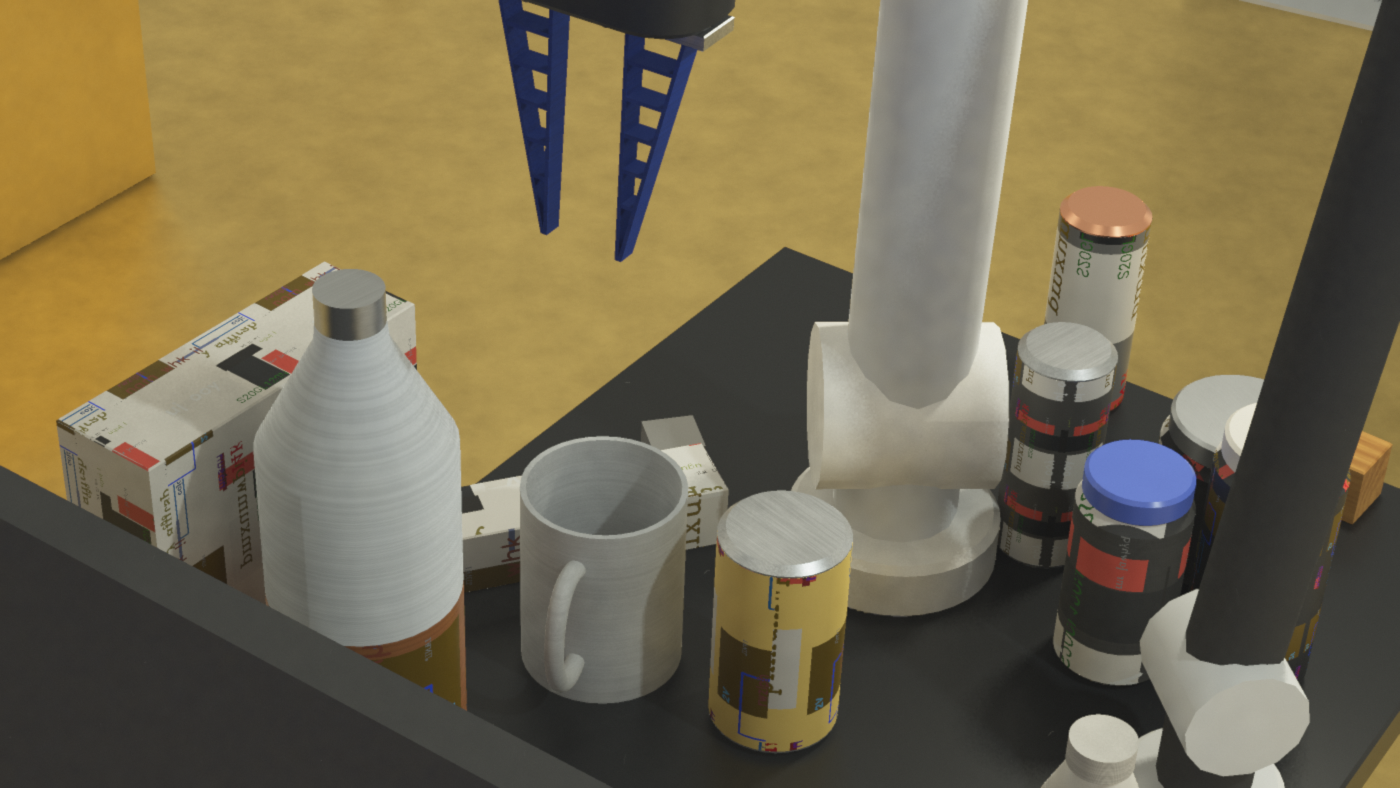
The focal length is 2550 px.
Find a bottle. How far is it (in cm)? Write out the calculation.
Position in the image: (365, 495)
Opposite edges: (257, 493), (460, 488)
Apparent span = sqrt((460 - 257)**2 + (493 - 488)**2) = 203 px
Actual span ~ 8.6 cm
Distance from the camera = focal length * actual span / apparent span = 2550 * 8.6 / 203 = 108.0 cm
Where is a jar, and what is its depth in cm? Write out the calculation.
Position in the image: (1123, 557)
Opposite edges: (1107, 684), (1144, 441)
Apparent span = sqrt((1144 - 1107)**2 + (684 - 441)**2) = 246 px
Actual span ~ 12.9 cm
Distance from the camera = focal length * actual span / apparent span = 2550 * 12.9 / 246 = 133.7 cm
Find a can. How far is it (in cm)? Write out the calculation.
Position in the image: (779, 620)
Opposite edges: (774, 752), (787, 491)
Apparent span = sqrt((787 - 774)**2 + (752 - 491)**2) = 261 px
Actual span ~ 13.3 cm
Distance from the camera = focal length * actual span / apparent span = 2550 * 13.3 / 261 = 129.9 cm
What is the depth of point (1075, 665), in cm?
132.7
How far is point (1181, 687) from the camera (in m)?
1.170
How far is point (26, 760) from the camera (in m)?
0.910
